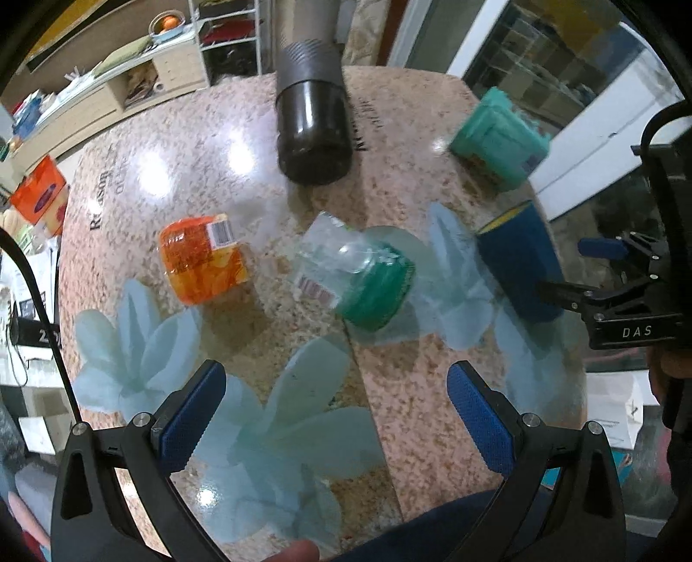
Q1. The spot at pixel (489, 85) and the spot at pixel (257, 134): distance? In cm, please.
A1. ~200.9 centimetres

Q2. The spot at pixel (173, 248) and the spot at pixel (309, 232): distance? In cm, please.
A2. ~9.2 centimetres

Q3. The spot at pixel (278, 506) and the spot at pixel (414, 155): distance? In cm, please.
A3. ~39.0 centimetres

